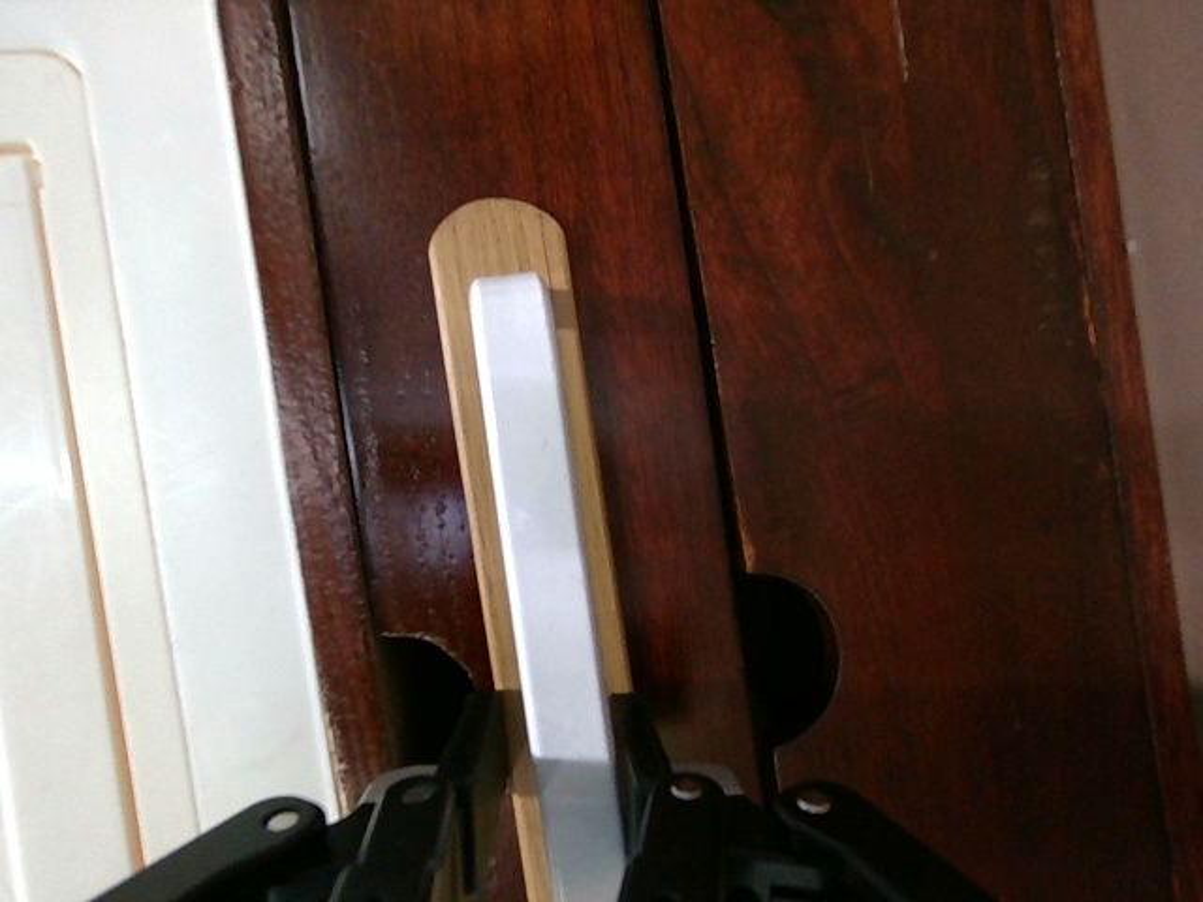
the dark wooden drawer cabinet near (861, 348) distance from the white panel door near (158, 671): 0.167m
